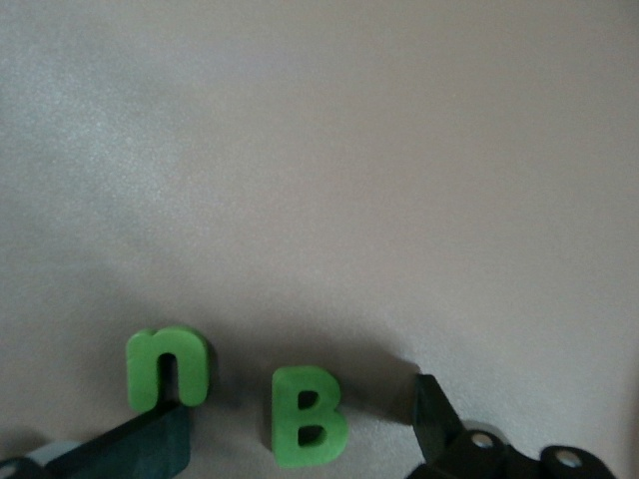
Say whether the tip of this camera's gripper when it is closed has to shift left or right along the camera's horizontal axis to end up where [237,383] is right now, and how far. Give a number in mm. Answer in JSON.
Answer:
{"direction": "left", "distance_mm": 19}

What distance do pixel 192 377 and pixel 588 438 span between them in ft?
0.547

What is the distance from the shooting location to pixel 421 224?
0.151 m

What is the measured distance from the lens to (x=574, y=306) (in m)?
0.166

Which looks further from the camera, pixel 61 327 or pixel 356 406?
pixel 356 406

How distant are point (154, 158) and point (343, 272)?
7.7 centimetres

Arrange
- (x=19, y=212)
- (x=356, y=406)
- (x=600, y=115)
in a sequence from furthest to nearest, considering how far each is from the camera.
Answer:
(x=600, y=115) → (x=356, y=406) → (x=19, y=212)

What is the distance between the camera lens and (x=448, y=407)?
0.120 metres

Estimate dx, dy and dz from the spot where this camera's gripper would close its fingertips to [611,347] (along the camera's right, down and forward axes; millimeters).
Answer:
(138, -16, 5)

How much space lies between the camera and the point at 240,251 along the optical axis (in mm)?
136

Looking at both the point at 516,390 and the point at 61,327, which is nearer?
the point at 61,327

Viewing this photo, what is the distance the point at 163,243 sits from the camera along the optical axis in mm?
130

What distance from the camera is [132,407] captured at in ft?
0.403

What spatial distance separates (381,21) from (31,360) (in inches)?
6.76

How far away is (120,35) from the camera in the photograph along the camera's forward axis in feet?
0.425

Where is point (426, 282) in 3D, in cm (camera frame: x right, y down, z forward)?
(4.1, 1.5, 15.1)

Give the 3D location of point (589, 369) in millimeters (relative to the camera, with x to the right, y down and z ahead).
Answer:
(116, 55, 166)

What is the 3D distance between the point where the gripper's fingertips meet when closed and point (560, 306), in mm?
118

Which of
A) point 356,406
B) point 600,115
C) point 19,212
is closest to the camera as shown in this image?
point 19,212

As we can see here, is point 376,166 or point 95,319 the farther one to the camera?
point 376,166

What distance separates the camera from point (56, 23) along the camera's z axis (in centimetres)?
12.5

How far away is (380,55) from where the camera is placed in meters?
0.150

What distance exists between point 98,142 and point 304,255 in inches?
3.09

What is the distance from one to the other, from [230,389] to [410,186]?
0.100 metres

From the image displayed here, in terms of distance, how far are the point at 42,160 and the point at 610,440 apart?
0.247m

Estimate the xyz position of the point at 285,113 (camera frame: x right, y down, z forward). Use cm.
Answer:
(-1.4, -4.8, 14.1)
